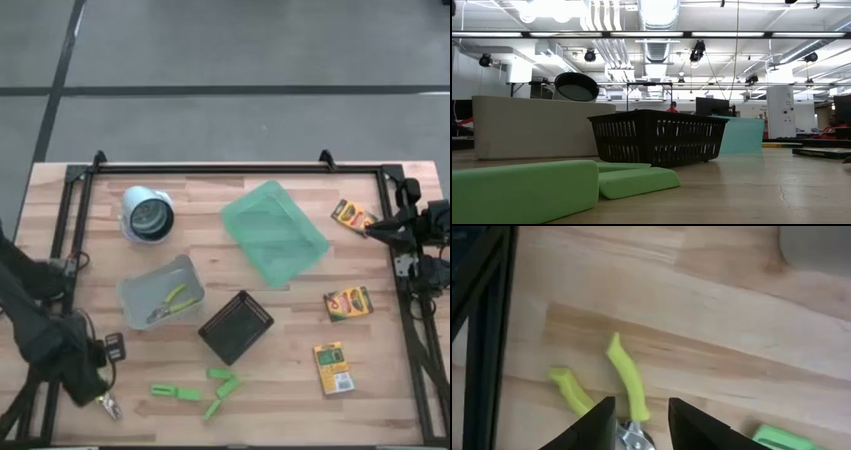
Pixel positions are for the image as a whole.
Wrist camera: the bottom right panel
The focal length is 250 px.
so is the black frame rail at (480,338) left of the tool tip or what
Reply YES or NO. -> YES
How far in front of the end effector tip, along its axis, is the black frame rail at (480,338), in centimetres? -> 8.3 cm
